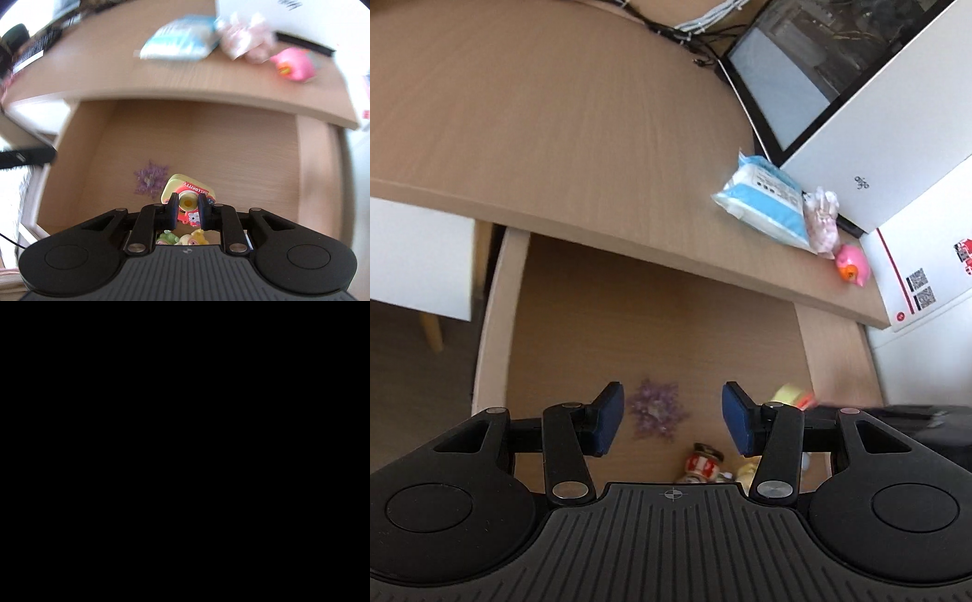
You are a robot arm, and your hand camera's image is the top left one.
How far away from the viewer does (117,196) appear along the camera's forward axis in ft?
0.942

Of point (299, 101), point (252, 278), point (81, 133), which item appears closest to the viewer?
point (252, 278)

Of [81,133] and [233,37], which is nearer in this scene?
[233,37]

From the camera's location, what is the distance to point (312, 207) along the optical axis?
199mm

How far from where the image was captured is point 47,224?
0.205 metres

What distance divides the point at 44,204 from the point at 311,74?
0.445 meters

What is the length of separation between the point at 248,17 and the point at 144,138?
273 mm

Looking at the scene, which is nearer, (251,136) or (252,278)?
(252,278)

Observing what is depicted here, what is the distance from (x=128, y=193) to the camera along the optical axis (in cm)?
28.5

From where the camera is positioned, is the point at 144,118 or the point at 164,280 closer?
the point at 164,280

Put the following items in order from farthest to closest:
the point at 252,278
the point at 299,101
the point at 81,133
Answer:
the point at 81,133, the point at 299,101, the point at 252,278

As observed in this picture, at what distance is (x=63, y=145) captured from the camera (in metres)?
0.235

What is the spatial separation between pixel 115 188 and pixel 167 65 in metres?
0.222

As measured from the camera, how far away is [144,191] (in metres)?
0.281

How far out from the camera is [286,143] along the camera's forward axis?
0.885 feet

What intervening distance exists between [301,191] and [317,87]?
0.163 metres

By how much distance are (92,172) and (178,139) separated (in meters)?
0.184

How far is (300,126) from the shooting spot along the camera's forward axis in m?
0.271

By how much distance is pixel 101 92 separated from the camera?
226mm

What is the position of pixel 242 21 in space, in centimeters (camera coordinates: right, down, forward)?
(7.8, -19.7, 18.1)

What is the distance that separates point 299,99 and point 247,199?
0.527 ft

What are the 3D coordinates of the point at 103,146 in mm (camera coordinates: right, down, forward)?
(-173, -27, 325)

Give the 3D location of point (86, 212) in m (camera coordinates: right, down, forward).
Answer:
(-0.196, 0.102, 0.285)
